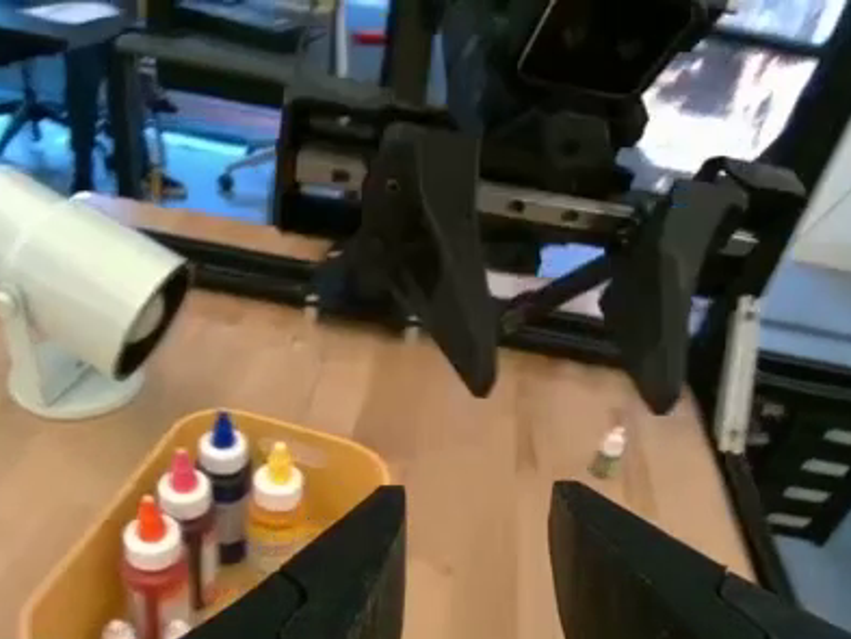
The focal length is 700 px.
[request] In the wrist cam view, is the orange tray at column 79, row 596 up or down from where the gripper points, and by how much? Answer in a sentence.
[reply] The vertical component of the orange tray at column 79, row 596's offset from the gripper axis, in the wrist image, is 16.8 cm down.
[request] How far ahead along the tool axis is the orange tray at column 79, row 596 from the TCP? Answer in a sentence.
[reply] The forward offset of the orange tray at column 79, row 596 from the gripper's fingertips along the tool axis is 21.1 cm.
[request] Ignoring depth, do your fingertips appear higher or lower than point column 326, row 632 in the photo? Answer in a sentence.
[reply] The fingertips are higher in the photo.
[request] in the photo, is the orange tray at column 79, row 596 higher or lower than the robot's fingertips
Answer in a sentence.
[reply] In the photo, the orange tray at column 79, row 596 appears lower than the robot's fingertips.
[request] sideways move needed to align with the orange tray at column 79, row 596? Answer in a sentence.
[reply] Seen from the wrist camera, the orange tray at column 79, row 596 is offset from the fingertips by 19.0 cm left.
